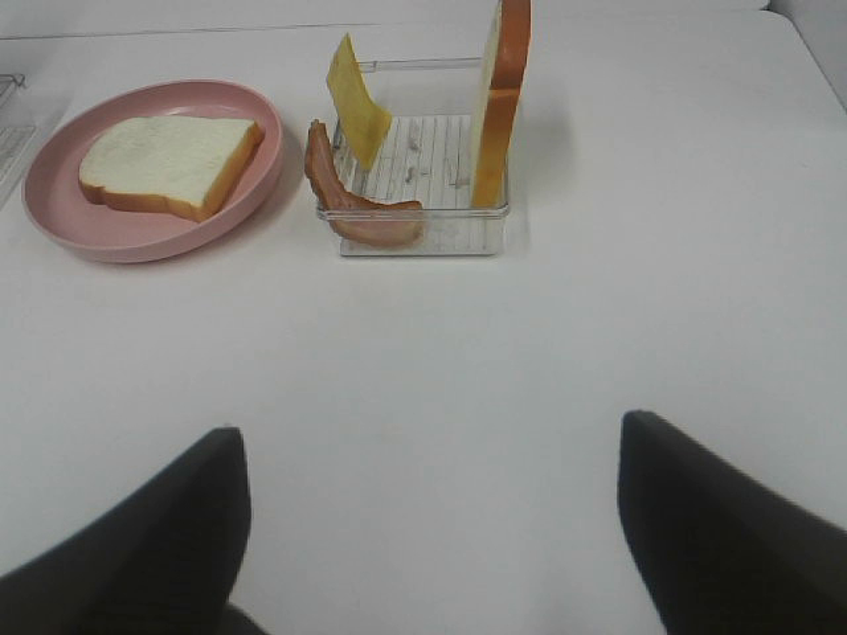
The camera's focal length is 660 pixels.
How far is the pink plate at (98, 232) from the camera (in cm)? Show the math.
Real size ≈ 19.6 cm
Opposite edges: (29, 210), (282, 134)
Apparent size = √((282 - 29)² + (210 - 134)²) = 264 px
Distance = focal length × real size / apparent size = 660 × 19.6 / 264 = 49.0 cm
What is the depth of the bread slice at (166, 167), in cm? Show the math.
Real size ≈ 12.6 cm
Opposite edges: (81, 163), (242, 171)
Apparent size = √((242 - 81)² + (171 - 163)²) = 161 px
Distance = focal length × real size / apparent size = 660 × 12.6 / 161 = 51.7 cm
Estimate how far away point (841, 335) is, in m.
0.412
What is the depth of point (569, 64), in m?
0.618
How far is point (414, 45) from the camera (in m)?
0.655
